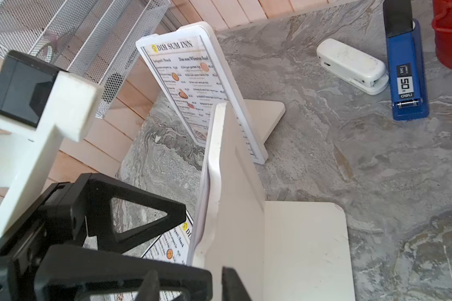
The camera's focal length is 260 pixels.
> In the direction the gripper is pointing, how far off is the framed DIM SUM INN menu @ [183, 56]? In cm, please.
about 29.6 centimetres
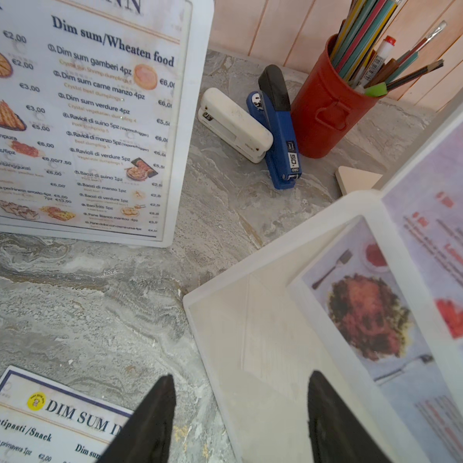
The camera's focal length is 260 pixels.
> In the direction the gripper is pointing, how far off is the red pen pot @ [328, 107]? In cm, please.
about 28.6 centimetres
